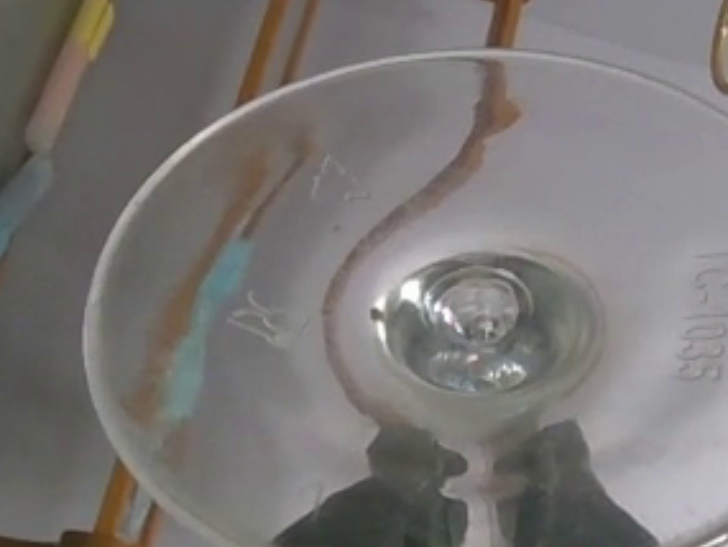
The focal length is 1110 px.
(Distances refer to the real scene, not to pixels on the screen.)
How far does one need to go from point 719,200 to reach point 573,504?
3.7 cm

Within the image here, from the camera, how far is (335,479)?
92mm

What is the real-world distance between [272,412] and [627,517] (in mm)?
32

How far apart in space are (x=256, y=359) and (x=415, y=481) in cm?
1.9

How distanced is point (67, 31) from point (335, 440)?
70.5 cm

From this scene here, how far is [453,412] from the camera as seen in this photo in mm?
101

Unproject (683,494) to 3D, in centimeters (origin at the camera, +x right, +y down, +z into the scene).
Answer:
(2.6, 1.8, 8.6)

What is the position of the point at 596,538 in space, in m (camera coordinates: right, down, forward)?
(0.019, 0.021, 0.086)

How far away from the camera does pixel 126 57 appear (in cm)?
80.3

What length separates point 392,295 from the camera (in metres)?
0.111

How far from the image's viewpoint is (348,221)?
115mm

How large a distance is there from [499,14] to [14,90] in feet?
0.994

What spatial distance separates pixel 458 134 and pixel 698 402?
43 millimetres

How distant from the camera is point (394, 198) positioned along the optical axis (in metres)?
0.117

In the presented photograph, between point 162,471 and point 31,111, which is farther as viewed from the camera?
point 31,111

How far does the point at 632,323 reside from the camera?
0.103 meters

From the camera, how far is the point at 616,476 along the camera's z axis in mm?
91

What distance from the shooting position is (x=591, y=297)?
107 mm

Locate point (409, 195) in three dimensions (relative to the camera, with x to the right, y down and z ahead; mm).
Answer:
(5, -8, 117)
